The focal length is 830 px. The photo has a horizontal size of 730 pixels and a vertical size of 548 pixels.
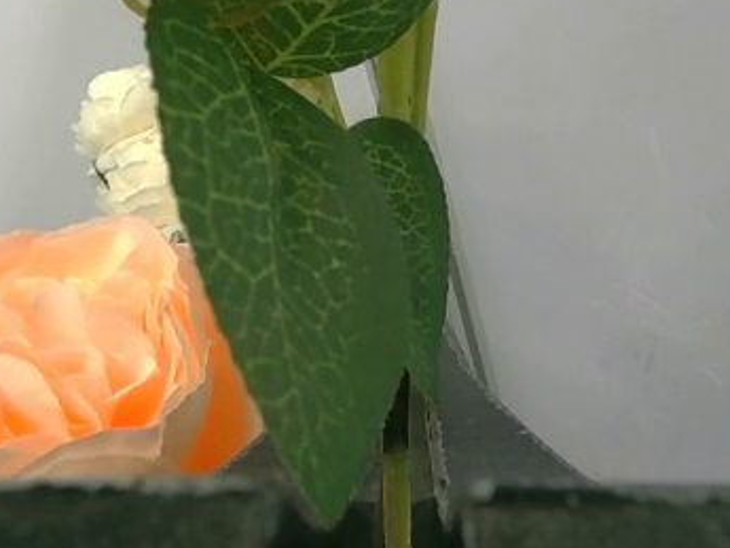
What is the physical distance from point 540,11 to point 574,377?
27.6 cm

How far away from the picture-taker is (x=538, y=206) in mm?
566

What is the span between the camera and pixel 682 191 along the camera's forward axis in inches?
17.34

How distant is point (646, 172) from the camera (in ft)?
1.50

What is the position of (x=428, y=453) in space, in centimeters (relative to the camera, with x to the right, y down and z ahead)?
(0.7, 1.8, 8.6)

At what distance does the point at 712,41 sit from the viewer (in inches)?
15.03

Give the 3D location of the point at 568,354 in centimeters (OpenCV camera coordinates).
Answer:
(15.1, 5.9, 61.0)

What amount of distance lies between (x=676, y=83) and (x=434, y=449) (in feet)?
1.24

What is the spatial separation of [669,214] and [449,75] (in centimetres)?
21.1

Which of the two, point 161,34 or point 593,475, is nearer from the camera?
point 161,34

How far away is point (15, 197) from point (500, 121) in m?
0.33

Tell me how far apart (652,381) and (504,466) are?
1.607 ft

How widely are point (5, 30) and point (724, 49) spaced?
43.6 centimetres

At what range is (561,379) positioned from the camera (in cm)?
63.4

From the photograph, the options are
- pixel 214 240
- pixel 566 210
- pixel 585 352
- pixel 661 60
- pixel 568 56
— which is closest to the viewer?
pixel 214 240

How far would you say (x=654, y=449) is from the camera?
1.856 ft

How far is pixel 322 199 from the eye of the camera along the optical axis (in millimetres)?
88

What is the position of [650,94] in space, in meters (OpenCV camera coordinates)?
(0.154, -0.097, 0.432)

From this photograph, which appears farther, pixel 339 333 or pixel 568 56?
pixel 568 56

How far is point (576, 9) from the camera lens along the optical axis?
45.4cm

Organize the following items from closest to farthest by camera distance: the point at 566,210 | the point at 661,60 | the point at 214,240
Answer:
1. the point at 214,240
2. the point at 661,60
3. the point at 566,210

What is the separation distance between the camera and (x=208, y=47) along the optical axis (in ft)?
0.27

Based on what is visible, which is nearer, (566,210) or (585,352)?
(566,210)
